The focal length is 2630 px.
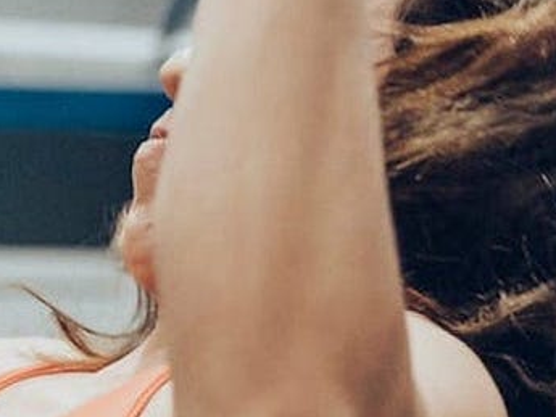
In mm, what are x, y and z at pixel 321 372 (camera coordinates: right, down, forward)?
(17, 65, 1049)

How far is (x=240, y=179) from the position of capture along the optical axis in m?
1.04

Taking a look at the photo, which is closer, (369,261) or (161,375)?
(369,261)

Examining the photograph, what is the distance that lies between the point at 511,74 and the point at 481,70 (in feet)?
0.07

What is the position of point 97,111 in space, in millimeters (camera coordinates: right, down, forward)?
(-419, -225, 6102)

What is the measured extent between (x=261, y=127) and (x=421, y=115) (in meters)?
0.36

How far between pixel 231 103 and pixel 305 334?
0.10m

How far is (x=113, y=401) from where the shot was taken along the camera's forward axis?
1407 mm

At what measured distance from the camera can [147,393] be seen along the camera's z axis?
138 centimetres

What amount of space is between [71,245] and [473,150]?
503 centimetres

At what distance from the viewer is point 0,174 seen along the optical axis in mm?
6254

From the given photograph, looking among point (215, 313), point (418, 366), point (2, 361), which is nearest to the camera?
point (215, 313)

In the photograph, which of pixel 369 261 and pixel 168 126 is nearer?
pixel 369 261

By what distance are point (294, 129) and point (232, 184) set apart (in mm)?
32

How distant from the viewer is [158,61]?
6175 mm

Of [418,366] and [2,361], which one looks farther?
[2,361]

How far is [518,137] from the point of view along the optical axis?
1.40m

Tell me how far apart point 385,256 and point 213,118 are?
0.30 feet

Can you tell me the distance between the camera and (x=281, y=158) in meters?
1.04

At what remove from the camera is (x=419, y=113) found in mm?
1390

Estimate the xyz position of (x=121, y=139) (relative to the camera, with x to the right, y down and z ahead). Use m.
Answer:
(-0.37, -0.17, 6.30)

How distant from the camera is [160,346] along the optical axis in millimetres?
1516

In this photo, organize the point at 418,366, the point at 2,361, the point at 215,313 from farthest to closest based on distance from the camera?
1. the point at 2,361
2. the point at 418,366
3. the point at 215,313
